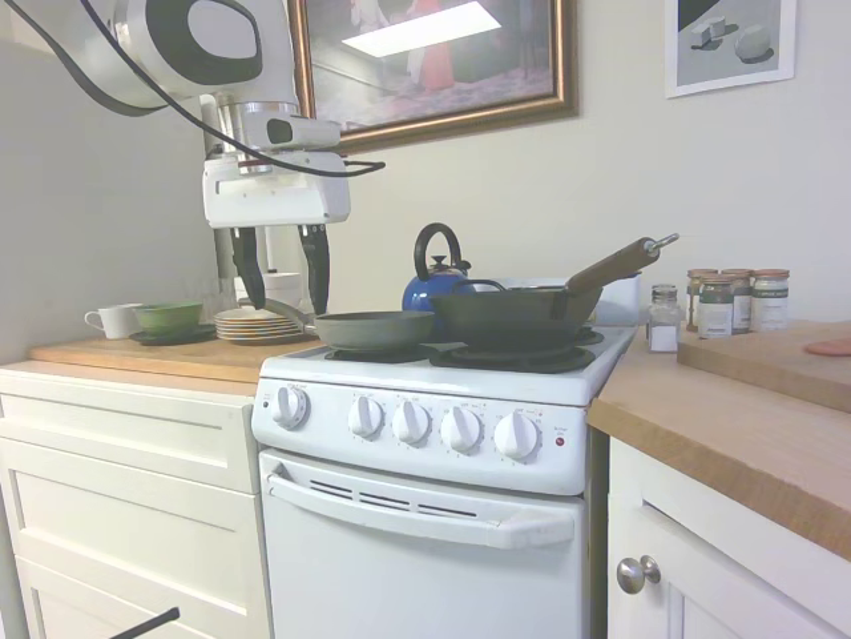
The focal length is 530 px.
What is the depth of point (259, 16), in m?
0.519
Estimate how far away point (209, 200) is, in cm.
62.5
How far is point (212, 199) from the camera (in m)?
0.622
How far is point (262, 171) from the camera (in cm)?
57.0
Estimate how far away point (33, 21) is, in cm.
47.1
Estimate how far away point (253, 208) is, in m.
0.590
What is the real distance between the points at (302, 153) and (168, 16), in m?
0.153
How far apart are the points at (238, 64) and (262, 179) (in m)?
0.124
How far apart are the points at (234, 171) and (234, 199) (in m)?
0.031
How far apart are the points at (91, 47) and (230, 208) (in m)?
0.193
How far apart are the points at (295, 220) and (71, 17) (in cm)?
26.1
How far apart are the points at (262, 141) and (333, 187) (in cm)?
8.5
